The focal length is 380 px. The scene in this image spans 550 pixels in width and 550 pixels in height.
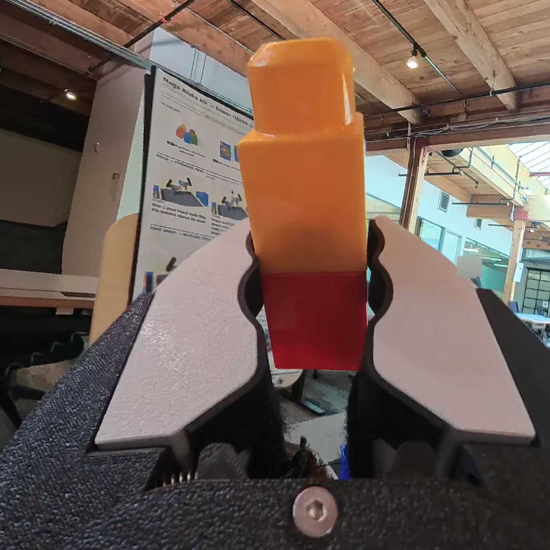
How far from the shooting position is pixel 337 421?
90.1 cm

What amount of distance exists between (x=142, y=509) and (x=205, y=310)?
0.140 feet

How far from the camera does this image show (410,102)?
15.186ft

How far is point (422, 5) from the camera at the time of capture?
304.7 cm

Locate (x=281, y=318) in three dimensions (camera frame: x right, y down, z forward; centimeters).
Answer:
(0.3, 1.3, 12.0)

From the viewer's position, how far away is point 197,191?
56.2 cm

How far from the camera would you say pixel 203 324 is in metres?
0.088

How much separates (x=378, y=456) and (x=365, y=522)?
0.336 meters

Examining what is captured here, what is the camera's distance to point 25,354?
68.67 inches

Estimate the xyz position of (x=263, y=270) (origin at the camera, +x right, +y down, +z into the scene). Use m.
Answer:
(-0.002, -0.002, 0.112)

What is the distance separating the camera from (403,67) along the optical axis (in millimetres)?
4074

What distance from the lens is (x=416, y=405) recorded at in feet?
0.218

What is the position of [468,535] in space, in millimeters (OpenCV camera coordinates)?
(24, 32, 48)

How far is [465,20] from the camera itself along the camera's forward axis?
2934 mm
